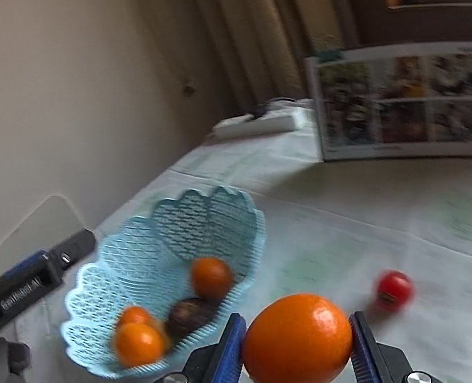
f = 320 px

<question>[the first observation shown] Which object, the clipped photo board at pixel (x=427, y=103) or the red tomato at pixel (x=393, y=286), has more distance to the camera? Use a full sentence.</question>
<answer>Ranking the clipped photo board at pixel (x=427, y=103) and the red tomato at pixel (x=393, y=286) by depth, the farther comes out as the clipped photo board.</answer>
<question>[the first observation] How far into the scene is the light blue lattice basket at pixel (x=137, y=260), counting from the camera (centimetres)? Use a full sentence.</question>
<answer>The camera is separated from the light blue lattice basket at pixel (x=137, y=260) by 34.1 cm.</answer>
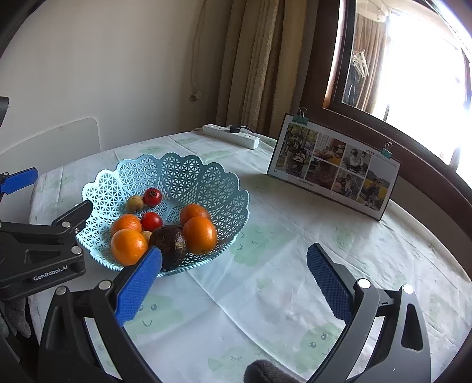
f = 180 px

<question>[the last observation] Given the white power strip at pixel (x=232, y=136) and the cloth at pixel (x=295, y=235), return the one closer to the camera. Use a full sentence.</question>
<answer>For the white power strip at pixel (x=232, y=136) versus the cloth at pixel (x=295, y=235), closer to the camera is the cloth.</answer>
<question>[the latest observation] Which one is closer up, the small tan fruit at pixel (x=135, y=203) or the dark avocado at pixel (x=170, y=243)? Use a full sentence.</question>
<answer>Comparing the small tan fruit at pixel (x=135, y=203) and the dark avocado at pixel (x=170, y=243), the smaller distance from the camera belongs to the dark avocado.</answer>
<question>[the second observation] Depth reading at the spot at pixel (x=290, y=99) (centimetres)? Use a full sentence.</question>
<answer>Relative to the camera, the spot at pixel (x=290, y=99) sits at a depth of 71.4 cm.</answer>
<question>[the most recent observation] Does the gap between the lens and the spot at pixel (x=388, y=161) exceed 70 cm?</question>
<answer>Nope.</answer>
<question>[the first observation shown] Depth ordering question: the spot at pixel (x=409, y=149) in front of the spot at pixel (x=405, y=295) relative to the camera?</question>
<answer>Nope.</answer>
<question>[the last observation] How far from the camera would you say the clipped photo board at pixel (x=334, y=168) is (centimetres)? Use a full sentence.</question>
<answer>Relative to the camera, the clipped photo board at pixel (x=334, y=168) sits at a depth of 33.6 cm.</answer>
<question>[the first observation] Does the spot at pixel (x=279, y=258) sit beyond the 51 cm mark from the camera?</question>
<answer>Nope.</answer>
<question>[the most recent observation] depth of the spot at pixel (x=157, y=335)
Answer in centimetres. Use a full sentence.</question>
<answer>Looking through the camera, the spot at pixel (x=157, y=335) is about 11.4 cm away.</answer>
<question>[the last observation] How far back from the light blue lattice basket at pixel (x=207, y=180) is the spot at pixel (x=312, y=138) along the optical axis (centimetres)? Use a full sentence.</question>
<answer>The depth gap between the light blue lattice basket at pixel (x=207, y=180) and the farther spot at pixel (x=312, y=138) is 6.6 cm.</answer>
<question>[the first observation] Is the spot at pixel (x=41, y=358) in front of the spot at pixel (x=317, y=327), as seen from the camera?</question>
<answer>Nope.</answer>
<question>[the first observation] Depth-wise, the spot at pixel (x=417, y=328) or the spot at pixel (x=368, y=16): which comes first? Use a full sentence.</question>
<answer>The nearer to the camera, of the spot at pixel (x=417, y=328) and the spot at pixel (x=368, y=16), is the spot at pixel (x=417, y=328).</answer>
